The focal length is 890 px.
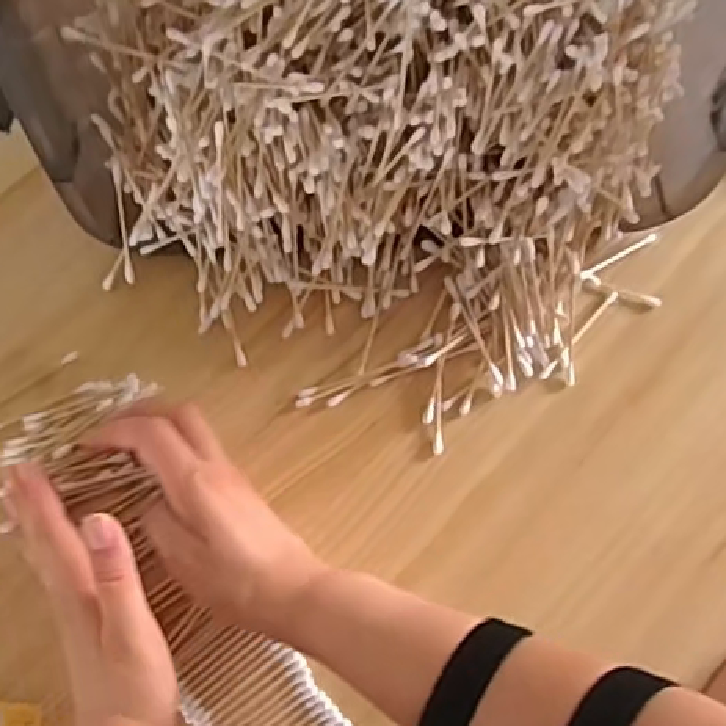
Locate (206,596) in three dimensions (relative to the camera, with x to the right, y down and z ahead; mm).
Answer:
(-76, 113, 413)

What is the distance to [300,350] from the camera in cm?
52.9

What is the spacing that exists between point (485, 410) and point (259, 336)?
0.14 meters

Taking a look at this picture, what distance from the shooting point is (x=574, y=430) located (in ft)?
1.71

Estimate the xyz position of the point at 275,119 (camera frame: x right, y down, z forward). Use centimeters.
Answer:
(-4.7, -12.3, 48.1)

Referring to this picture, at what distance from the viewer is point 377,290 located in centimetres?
53.5

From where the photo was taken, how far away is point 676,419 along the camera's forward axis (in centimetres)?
52.9

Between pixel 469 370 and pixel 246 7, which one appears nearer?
pixel 246 7

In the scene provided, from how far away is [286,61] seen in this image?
47.4 cm

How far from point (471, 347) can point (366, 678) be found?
8.38 inches

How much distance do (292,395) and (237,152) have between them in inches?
5.38

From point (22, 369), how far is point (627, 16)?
0.39 meters

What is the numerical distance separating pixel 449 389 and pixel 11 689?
0.30 meters

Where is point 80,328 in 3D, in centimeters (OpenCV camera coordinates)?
(-17.0, -1.9, 53.1)

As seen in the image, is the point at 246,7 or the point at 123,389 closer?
the point at 246,7

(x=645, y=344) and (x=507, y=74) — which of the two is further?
(x=645, y=344)

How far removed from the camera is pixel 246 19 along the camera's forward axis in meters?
0.47

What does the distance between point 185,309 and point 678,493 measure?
306mm

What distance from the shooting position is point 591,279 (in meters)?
0.52

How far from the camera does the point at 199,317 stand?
1.750 ft

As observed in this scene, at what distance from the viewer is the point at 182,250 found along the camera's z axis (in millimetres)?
536
